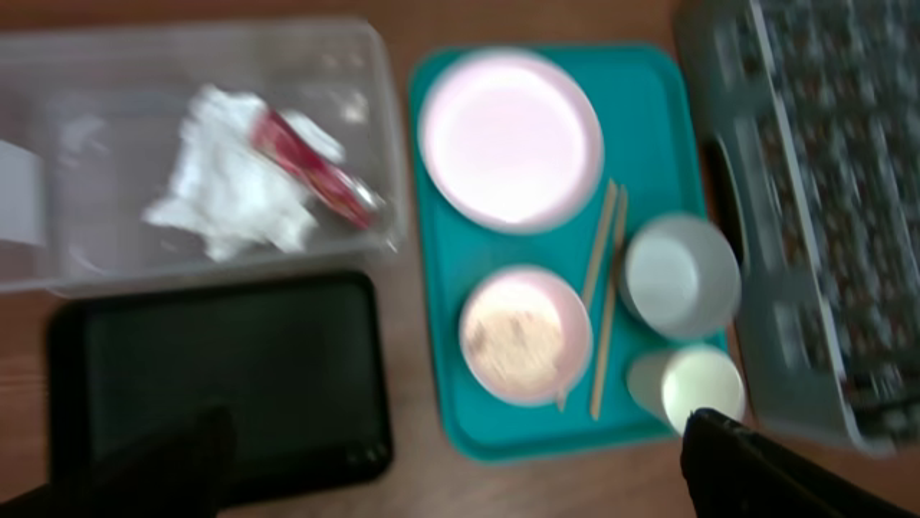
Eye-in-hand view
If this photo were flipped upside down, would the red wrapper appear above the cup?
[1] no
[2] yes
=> [1] no
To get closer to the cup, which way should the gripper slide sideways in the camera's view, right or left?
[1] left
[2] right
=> [2] right
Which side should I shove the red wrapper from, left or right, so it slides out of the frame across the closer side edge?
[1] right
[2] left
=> [1] right
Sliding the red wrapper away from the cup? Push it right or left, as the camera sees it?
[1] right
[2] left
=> [2] left
